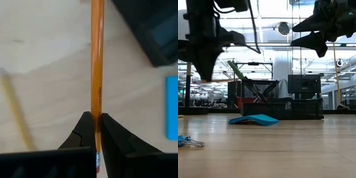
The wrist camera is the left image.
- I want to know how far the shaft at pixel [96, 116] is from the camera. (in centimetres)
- Somewhere near 9.8 cm.
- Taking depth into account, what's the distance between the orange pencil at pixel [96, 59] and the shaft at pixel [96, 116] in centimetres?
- Approximately 3.4 cm.
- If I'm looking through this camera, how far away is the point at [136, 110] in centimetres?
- About 19.1 cm from the camera.
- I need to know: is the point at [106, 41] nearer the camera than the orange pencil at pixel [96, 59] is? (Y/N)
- N
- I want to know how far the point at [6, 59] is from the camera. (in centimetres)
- I'd say 18.2 cm.
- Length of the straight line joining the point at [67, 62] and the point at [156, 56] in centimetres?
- Straight line: 9.7 cm.
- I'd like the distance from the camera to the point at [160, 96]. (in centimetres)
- Depth: 19.1 cm.
